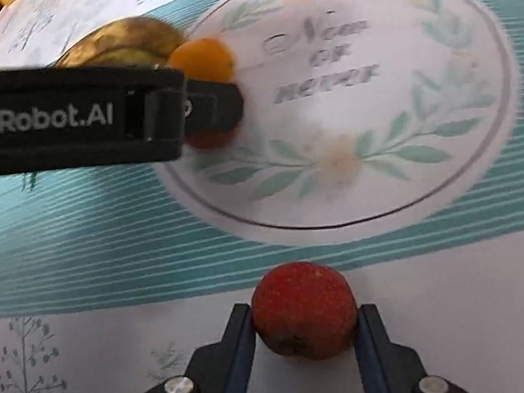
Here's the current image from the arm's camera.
If a divider were set up midway between the bright red bumpy fruit located at <304, 310> and the small orange fruit located at <208, 60>, which compartment would the bright red bumpy fruit located at <304, 310> end up in, from the camera's view: right or left? Right.
Which direction, left or right, is a sideways-moving arm going if it passes over the bright red bumpy fruit located at <304, 310> before the small orange fruit located at <208, 60>? Left.
Which of the bright red bumpy fruit located at <304, 310> or the small orange fruit located at <208, 60> could a straight wire from the camera reach only using the longer length? The small orange fruit.
Moving straight from the camera at a steady speed, which of the bright red bumpy fruit located at <304, 310> or the small orange fruit located at <208, 60> would be reached later? The small orange fruit.
